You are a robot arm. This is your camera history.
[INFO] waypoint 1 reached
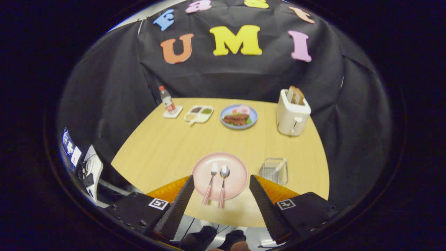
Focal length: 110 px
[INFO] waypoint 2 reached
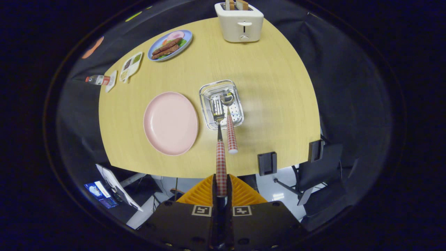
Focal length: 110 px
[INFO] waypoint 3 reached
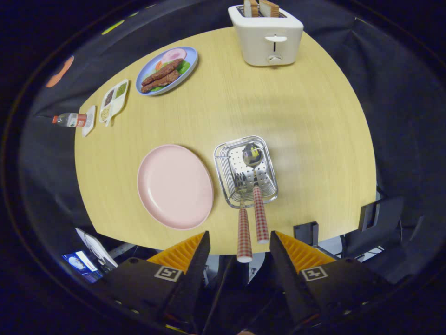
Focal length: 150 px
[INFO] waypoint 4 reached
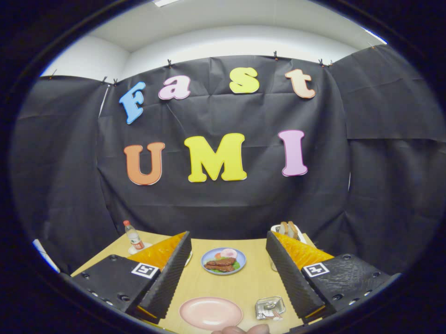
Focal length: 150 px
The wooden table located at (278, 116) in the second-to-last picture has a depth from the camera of 0.275 m.
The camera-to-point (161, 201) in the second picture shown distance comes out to 1.373 m.
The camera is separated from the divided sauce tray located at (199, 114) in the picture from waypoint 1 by 0.658 m.
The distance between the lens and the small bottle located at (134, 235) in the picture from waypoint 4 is 0.539 m.
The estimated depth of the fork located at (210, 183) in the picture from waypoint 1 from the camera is 0.333 m.
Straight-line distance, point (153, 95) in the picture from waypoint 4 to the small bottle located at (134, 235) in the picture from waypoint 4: 0.997 m.
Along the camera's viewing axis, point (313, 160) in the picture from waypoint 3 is 0.259 m out.
